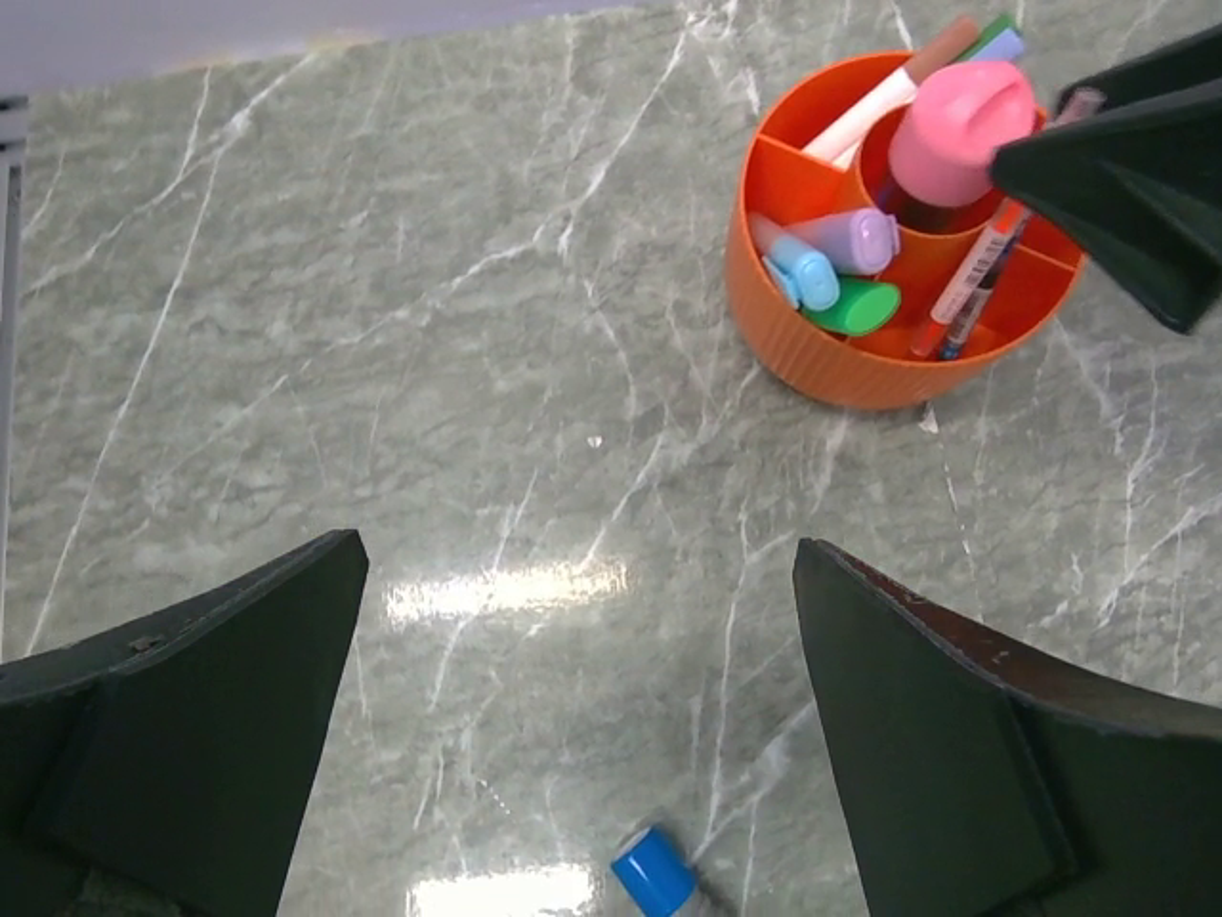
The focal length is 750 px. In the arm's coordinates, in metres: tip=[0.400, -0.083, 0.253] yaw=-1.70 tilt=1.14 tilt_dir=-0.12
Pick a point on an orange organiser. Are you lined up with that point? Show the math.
Orange organiser: pixel (867, 371)
Going straight down, the gripper lands at: (610, 620)
Offset right in the picture ≈ 0.111 m
Offset up in the picture ≈ 0.100 m
Picture right, in the arm's axes = (cos(yaw), sin(yaw)) = (cos(-1.70), sin(-1.70)) = (-0.129, -0.992)
Picture up, in the arm's axes = (-sin(yaw), cos(yaw)) = (0.992, -0.129)
Move = offset right × picture right + offset up × picture up = 0.111 × (-0.129, -0.992) + 0.100 × (0.992, -0.129) = (0.085, -0.123) m
New position = tip + move = (0.400, -0.083) + (0.085, -0.123) = (0.485, -0.206) m
Distance to move = √(0.085² + (-0.123)²) = 0.150 m
Lined up (within 0.02 m)? 0.150 ≥ 0.02, so no
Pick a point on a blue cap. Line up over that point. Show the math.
Blue cap: pixel (652, 870)
Going straight down, the gripper lands at: (610, 620)
Offset right in the picture ≈ 0.019 m
Offset up in the picture ≈ -0.110 m
Picture right, in the arm's axes = (cos(yaw), sin(yaw)) = (cos(-1.70), sin(-1.70)) = (-0.129, -0.992)
Picture up, in the arm's axes = (-sin(yaw), cos(yaw)) = (0.992, -0.129)
Move = offset right × picture right + offset up × picture up = 0.019 × (-0.129, -0.992) + (-0.110) × (0.992, -0.129) = (-0.112, -0.005) m
New position = tip + move = (0.400, -0.083) + (-0.112, -0.005) = (0.288, -0.088) m
Distance to move = √((-0.112)² + (-0.005)²) = 0.112 m
Lined up to begin with (within 0.02 m)? 0.112 ≥ 0.02, so no
